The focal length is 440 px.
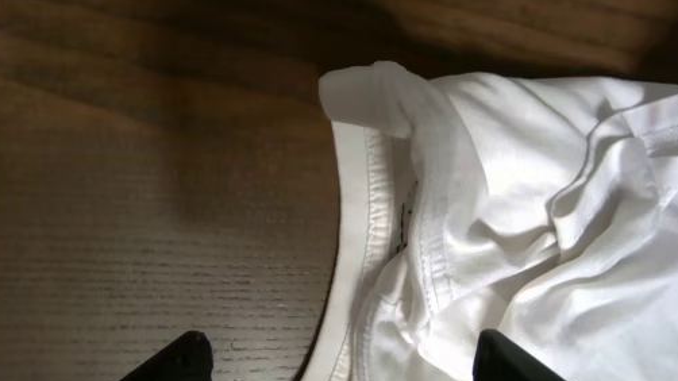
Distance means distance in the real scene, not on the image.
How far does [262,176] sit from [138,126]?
0.048 metres

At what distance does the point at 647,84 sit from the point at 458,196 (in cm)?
11.4

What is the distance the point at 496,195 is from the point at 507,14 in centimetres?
7.6

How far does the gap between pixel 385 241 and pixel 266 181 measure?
2.13 inches

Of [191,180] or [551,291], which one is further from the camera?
[551,291]

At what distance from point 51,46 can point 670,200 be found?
26.8 cm

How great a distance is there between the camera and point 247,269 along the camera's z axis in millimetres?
175

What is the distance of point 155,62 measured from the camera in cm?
15.7

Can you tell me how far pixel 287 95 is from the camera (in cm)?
16.9

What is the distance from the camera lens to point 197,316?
6.79 inches

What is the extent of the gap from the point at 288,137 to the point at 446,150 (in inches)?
2.40

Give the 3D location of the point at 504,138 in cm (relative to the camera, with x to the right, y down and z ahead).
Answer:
(6.7, -2.1, 18.0)

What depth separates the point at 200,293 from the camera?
0.563ft

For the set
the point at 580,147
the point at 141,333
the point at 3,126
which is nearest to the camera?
the point at 3,126

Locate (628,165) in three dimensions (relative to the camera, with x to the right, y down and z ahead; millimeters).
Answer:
(130, -11, 197)

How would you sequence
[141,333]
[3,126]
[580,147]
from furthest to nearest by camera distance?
[580,147]
[141,333]
[3,126]

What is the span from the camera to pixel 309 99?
0.171 metres

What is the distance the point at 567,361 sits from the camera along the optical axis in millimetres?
202

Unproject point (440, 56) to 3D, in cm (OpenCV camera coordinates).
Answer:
(4.2, -5.5, 18.2)

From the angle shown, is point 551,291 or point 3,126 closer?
point 3,126

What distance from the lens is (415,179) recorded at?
17.2cm

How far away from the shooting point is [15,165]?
0.150 meters

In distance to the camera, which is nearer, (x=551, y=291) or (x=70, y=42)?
(x=70, y=42)
